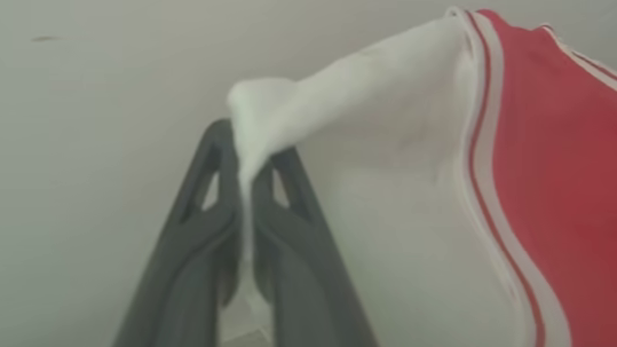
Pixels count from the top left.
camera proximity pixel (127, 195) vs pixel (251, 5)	pixel (251, 5)
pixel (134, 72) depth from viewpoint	0.38 m
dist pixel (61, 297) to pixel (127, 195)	0.12 m
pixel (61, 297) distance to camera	0.48 m
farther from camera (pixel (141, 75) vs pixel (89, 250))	pixel (89, 250)
